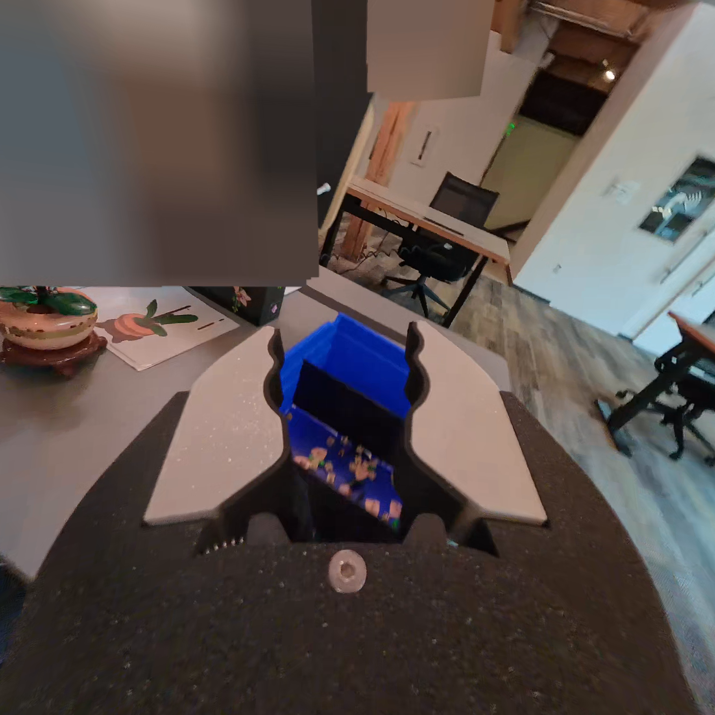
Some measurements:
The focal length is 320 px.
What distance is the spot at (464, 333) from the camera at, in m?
As far as I can tell, the spot at (464, 333) is 2.638 m from the camera.
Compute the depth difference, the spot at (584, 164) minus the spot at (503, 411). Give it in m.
Relative to the spot at (503, 411), the spot at (584, 164) is further back by 3.782 m.
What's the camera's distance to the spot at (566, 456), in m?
Seen from the camera, the spot at (566, 456) lies at a depth of 0.074 m.
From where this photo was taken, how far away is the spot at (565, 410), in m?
The camera sees the spot at (565, 410) at a depth of 2.188 m.
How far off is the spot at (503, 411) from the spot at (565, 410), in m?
The distance separating the spot at (565, 410) and the spot at (503, 411) is roughly 2.528 m.
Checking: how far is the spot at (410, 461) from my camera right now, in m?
The depth of the spot at (410, 461) is 0.072 m.
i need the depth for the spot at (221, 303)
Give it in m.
The photo places the spot at (221, 303) at a depth of 0.545 m.
